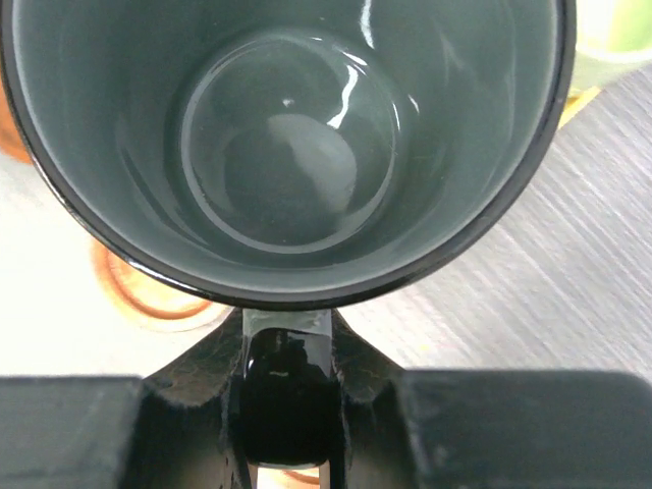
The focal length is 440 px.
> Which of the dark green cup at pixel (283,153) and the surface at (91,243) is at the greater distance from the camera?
The surface at (91,243).
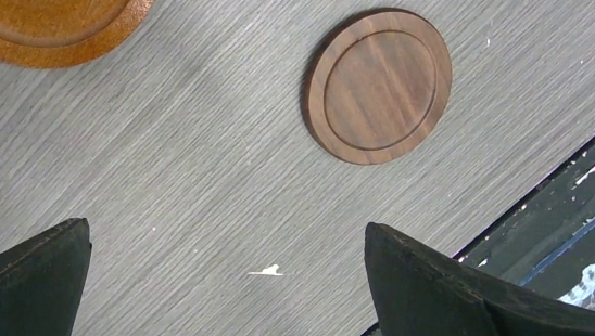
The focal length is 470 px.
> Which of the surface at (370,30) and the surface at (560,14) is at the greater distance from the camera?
The surface at (560,14).
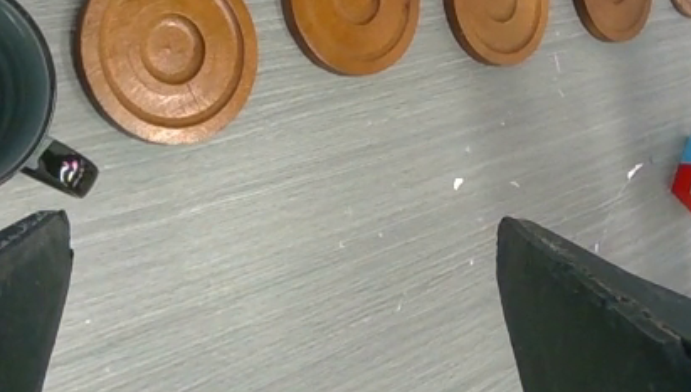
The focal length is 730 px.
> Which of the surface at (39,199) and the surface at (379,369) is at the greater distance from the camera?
The surface at (379,369).
